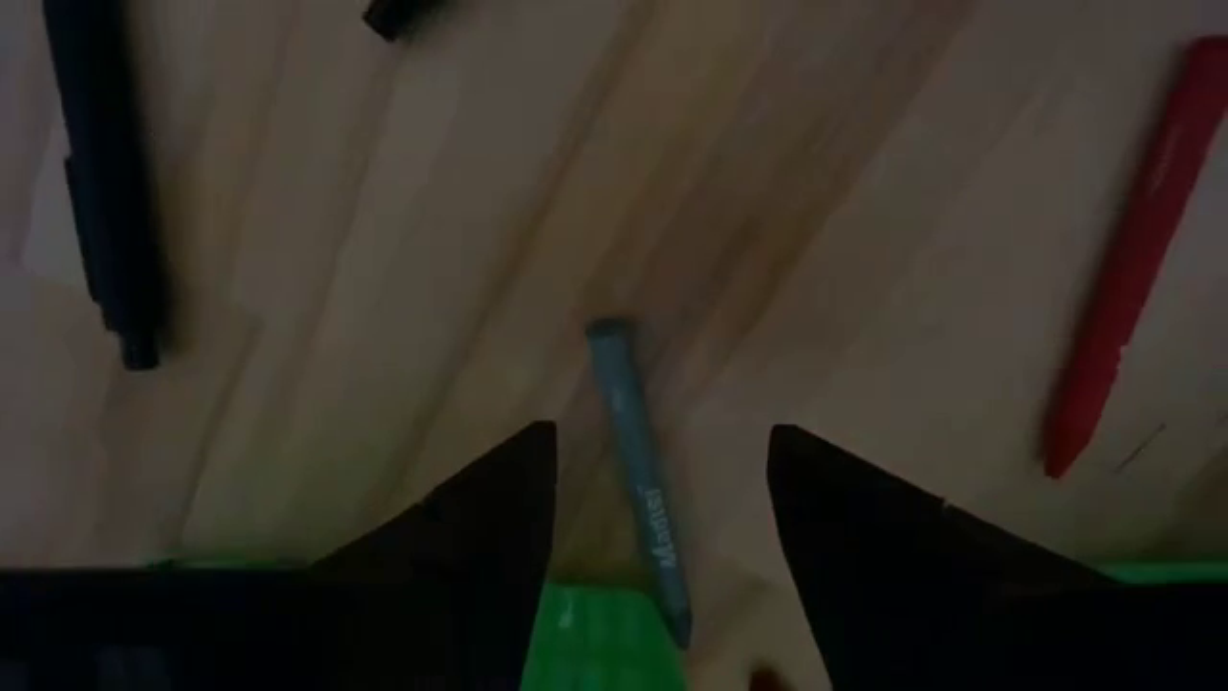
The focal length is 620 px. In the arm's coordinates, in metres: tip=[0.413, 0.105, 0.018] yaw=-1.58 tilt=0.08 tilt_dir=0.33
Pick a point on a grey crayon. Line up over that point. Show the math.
Grey crayon: pixel (637, 475)
Where the gripper would land: (668, 405)
Error right in the picture ≈ -0.007 m
Error up in the picture ≈ -0.016 m
Picture right, in the arm's axes = (cos(yaw), sin(yaw)) = (cos(-1.58), sin(-1.58)) = (-0.009, -1.000)
Picture up, in the arm's axes = (-sin(yaw), cos(yaw)) = (1.000, -0.009)
Move = error right × picture right + error up × picture up = -0.007 × (-0.009, -1.000) + (-0.016) × (1.000, -0.009) = (-0.016, 0.007) m
Target = tip + move = (0.413, 0.105) + (-0.016, 0.007) = (0.397, 0.112) m
Distance to move = √((-0.016)² + 0.007²) = 0.017 m
Already lined up (within 0.02 m)? 0.017 < 0.02, so yes
